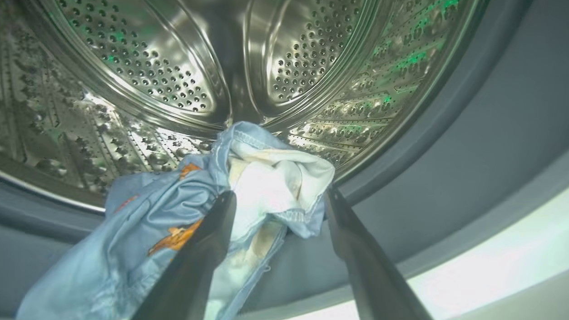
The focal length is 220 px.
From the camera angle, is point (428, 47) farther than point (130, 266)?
Yes

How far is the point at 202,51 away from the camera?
35.7 centimetres

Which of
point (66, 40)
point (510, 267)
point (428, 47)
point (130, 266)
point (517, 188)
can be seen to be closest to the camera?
point (517, 188)

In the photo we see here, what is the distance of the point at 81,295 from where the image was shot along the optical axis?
12.0 cm

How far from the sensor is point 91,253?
0.421 ft

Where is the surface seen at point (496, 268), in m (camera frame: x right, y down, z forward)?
(0.113, 0.058, 0.111)

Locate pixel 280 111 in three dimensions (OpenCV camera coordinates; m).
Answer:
(-0.008, -0.094, 0.443)

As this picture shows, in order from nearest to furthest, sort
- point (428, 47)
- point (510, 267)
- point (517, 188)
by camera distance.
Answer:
point (517, 188) → point (510, 267) → point (428, 47)

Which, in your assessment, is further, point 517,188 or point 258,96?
point 258,96

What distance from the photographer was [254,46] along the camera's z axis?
0.361 metres

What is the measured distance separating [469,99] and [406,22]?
0.260 meters

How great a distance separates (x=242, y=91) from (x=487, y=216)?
1.269 ft

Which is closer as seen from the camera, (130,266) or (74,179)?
(130,266)

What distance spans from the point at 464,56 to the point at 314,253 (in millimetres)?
135

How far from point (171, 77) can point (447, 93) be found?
40.7cm

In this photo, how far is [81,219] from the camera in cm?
16.4

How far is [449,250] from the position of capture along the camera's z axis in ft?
0.314

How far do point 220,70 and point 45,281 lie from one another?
13.43 inches

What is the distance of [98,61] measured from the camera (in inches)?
13.87

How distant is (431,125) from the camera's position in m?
0.121

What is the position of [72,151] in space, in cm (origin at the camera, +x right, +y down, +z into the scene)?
(-27.0, -1.1, 27.9)

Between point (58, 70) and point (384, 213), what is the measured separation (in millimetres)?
453

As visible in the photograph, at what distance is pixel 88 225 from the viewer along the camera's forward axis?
164 mm
